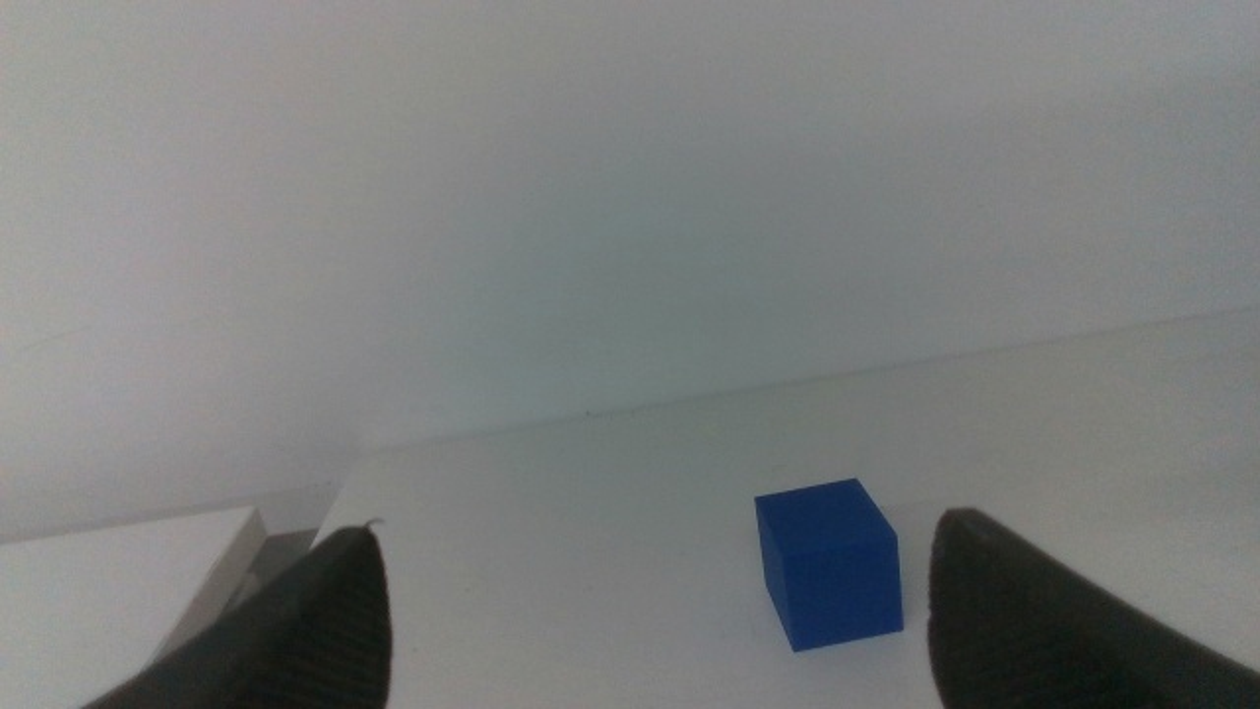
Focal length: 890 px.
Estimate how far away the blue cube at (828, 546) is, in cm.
38.2
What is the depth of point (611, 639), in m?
0.425
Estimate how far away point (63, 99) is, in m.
0.561
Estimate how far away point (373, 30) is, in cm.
55.3
